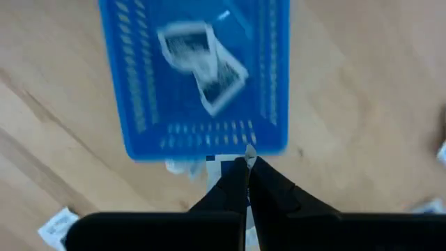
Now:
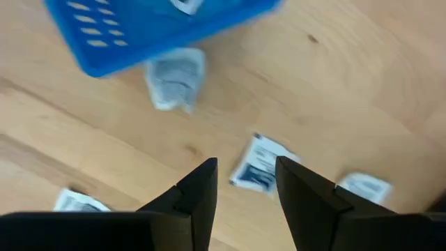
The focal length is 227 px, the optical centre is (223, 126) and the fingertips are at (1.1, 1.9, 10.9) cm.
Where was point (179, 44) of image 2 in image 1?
[201, 155]
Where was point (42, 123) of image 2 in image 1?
[65, 152]
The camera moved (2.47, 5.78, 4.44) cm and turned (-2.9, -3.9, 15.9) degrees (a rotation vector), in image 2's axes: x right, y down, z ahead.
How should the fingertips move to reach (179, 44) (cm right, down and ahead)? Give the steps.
Same point in image 1: (201, 155)
Lens distortion: small
Corrected for the turn = (201, 155) rotated by (2.9, 3.9, -15.9) degrees = (224, 146)
Disparity in y = 146 - 44 = 102 px
Pixels from centre = 146 - 126 = 20 px
Depth = (focal length × move down - pixels from centre × move ahead) / disparity = (227 × 5.78 - 20 × 4.44) / 102 = (1312.06 - 88.8) / 102 = 1223.26 / 102 = 12.0 cm
Right of the camera = (x - centre x) × depth / focal length = (179 - 223) × 12.0 / 227 = -2.3 cm
Down from the camera = (y - centre y) × depth / focal length = (44 - 126) × 12.0 / 227 = -4.3 cm
From the fingertips = (right, down, depth) - fingertips = (-2.3, -4.3, 12.0) - (1.1, 1.9, 10.9) = (-3.4, -6.2, 1.1) cm
Between the fingers? no
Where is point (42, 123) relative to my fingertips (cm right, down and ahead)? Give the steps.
Same point in image 1: (65, 152)
Lens distortion: small
Corrected for the turn = (65, 152) rotated by (2.9, 3.9, -15.9) degrees = (99, 178)
Disparity in x = 99 - 42 = 57 px
Pixels from centre = 99 - 223 = -124 px
Depth = (focal length × move right - pixels from centre × move ahead) / disparity = (227 × 2.47 - (-124) × 4.44) / 57 = (560.69 - (-550.56)) / 57 = 1111.25 / 57 = 19.5 cm
Right of the camera ≈ -15.8 cm
Down from the camera ≈ -0.3 cm
From the fingertips = (right, down, depth) - fingertips = (-15.8, -0.3, 19.5) - (1.1, 1.9, 10.9) = (-16.9, -2.2, 8.6) cm
Between the fingers? no
